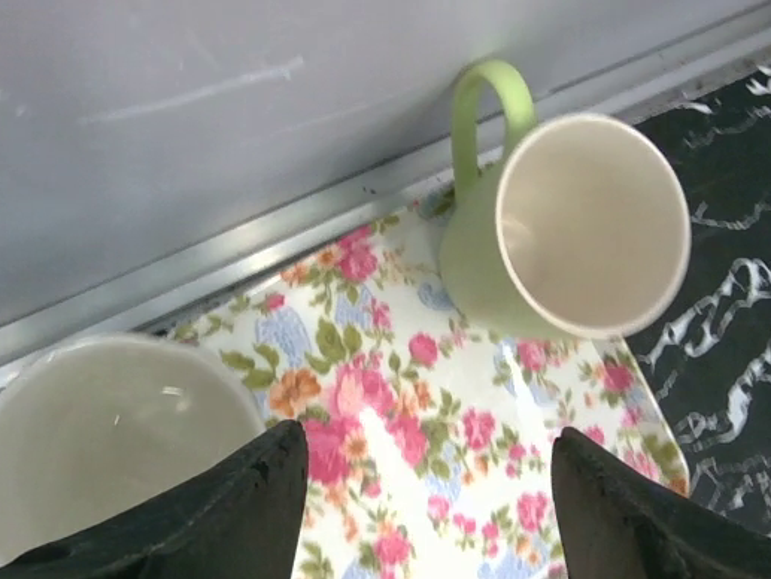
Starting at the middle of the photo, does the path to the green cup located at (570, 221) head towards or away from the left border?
Away from.
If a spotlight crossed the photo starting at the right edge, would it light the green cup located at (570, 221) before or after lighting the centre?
Before.
